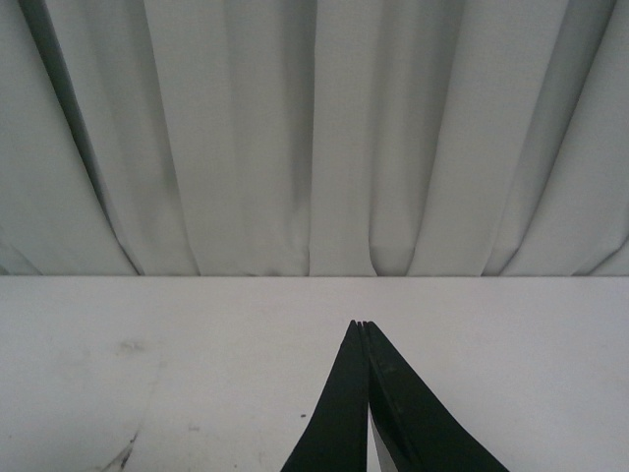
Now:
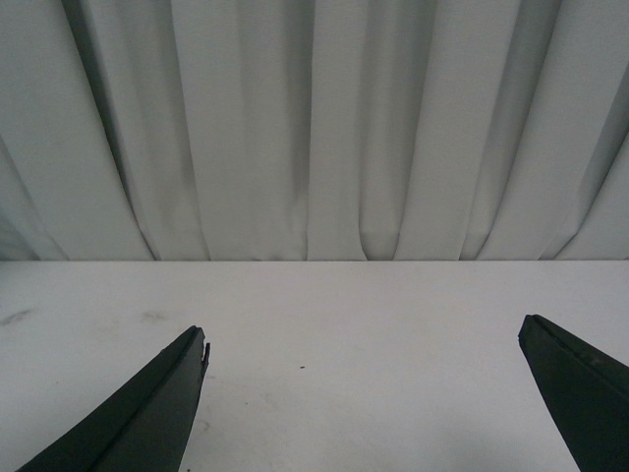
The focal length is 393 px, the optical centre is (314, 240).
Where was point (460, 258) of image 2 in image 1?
[483, 274]
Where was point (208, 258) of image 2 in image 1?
[198, 273]
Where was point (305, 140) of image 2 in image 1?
[306, 141]
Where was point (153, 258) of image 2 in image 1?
[136, 272]
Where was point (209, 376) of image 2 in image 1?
[192, 427]
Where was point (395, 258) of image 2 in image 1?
[409, 273]
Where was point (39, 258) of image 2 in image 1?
[8, 272]
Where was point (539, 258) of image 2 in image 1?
[572, 274]
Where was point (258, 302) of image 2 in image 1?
[253, 328]
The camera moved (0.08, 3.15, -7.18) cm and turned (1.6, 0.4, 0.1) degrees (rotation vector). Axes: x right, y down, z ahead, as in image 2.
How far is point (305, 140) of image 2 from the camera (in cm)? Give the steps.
Match in image 1: (306, 141)
Lens distortion: small
Corrected for the turn = (306, 141) rotated by (-1.6, -0.4, -0.1) degrees = (303, 153)
Disparity in y = 153 − 140 = 13 px
Pixels from centre = 153 − 240 = -87 px
Depth = (focal length × move down − pixels from centre × move ahead) ÷ disparity = (393 × 3.15 − (-87) × (-7.18)) ÷ 13 = (1237.95 − 624.66) ÷ 13 = 613.29 ÷ 13 = 47.2 cm
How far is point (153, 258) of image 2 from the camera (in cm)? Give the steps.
Match in image 1: (136, 272)
Lens distortion: small
Corrected for the turn = (136, 272) rotated by (-1.6, -0.4, -0.1) degrees = (132, 284)
Disparity in y = 284 − 258 = 26 px
Pixels from centre = 284 − 240 = 44 px
Depth = (focal length × move down − pixels from centre × move ahead) ÷ disparity = (393 × 3.15 − 44 × (-7.18)) ÷ 26 = (1237.95 − (-315.92)) ÷ 26 = 1553.87 ÷ 26 = 59.8 cm
